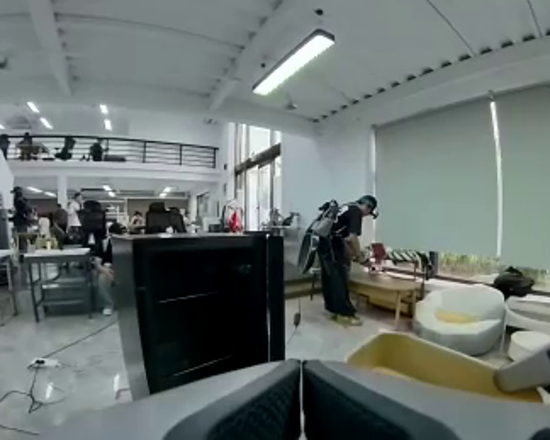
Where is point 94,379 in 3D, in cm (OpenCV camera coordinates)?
(-132.0, 111.6, 144.1)

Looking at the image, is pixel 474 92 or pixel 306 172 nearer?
pixel 474 92

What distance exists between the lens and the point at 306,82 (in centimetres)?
319.5

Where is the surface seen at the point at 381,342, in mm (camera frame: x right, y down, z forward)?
(115, 133, 248)

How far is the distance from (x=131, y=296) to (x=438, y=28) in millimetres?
3040

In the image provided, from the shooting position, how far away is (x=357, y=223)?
2.519m

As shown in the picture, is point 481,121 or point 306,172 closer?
point 481,121

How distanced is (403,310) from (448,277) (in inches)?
35.47

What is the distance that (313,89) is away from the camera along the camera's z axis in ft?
11.045

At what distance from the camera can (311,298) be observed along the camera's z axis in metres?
3.517

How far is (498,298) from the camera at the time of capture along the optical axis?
181.4 cm

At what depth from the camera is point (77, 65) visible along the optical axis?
2.372 metres

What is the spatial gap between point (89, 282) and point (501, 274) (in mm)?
4776

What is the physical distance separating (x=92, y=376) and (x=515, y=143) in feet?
14.546

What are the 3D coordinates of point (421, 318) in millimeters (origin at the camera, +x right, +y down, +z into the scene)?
(1370, 913, 2071)

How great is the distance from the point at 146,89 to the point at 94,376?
340.6cm

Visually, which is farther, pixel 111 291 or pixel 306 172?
pixel 306 172

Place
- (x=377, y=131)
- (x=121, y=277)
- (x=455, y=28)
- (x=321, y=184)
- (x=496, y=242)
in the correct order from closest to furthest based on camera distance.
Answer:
(x=121, y=277)
(x=455, y=28)
(x=496, y=242)
(x=377, y=131)
(x=321, y=184)

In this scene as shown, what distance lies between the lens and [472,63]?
7.037 feet

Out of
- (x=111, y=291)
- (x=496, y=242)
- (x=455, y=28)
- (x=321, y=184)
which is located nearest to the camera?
(x=455, y=28)

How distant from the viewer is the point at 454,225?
105.38 inches

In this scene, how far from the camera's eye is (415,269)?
269.0 centimetres

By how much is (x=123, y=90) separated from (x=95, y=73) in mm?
441
